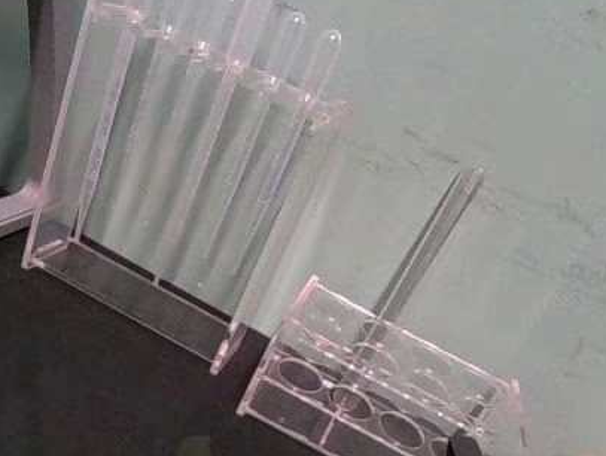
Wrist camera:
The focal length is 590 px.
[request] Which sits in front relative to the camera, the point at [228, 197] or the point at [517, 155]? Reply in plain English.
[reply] The point at [517, 155].
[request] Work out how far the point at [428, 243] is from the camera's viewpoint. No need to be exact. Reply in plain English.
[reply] That's 39 cm.
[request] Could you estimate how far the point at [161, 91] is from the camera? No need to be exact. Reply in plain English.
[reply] That's 41 cm.
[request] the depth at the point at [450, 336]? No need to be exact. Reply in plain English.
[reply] It's roughly 40 cm from the lens.
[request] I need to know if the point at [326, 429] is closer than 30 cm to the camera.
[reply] no
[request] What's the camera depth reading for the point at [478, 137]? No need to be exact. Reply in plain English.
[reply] The point at [478, 137] sits about 37 cm away.
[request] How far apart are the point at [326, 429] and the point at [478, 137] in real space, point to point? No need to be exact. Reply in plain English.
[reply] It comes to 21 cm.
